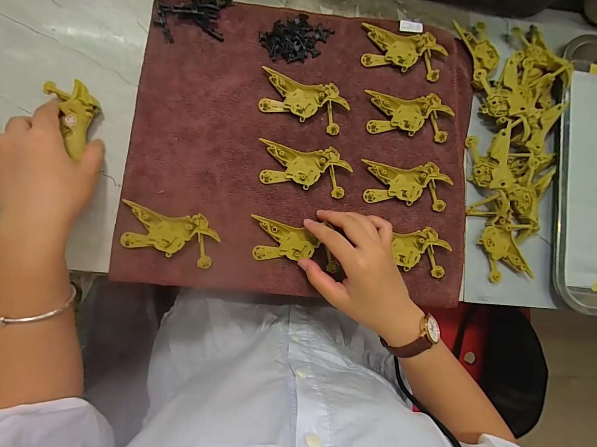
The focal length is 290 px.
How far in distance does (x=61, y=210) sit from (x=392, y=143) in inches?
13.53

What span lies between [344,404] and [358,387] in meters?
0.04

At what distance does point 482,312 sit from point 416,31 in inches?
22.46

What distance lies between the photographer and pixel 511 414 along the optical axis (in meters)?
0.57

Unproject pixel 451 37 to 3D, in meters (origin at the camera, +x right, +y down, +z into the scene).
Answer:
(0.188, -0.229, 0.355)

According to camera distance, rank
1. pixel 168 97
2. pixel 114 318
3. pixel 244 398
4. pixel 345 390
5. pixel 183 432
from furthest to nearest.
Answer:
1. pixel 114 318
2. pixel 168 97
3. pixel 345 390
4. pixel 244 398
5. pixel 183 432

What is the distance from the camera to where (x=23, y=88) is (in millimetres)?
323

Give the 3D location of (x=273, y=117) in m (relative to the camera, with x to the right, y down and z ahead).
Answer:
(-0.029, -0.124, 0.337)

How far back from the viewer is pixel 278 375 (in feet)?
0.87

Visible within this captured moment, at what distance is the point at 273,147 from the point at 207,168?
7.9cm

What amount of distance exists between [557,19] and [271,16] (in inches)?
15.09

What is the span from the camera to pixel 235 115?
1.089 feet

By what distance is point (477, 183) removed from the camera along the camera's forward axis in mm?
350

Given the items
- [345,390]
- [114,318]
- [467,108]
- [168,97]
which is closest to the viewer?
[345,390]

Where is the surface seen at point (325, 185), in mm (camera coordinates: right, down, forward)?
(31, -44, 333)

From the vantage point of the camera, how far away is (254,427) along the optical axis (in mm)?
202

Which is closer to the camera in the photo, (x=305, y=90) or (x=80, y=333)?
(x=305, y=90)

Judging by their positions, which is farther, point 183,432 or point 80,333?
point 80,333

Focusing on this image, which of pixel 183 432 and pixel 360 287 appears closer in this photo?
pixel 183 432

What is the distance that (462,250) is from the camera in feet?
1.12

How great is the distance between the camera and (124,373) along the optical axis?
1.641 feet

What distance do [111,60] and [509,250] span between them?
513mm

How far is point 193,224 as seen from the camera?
309 millimetres
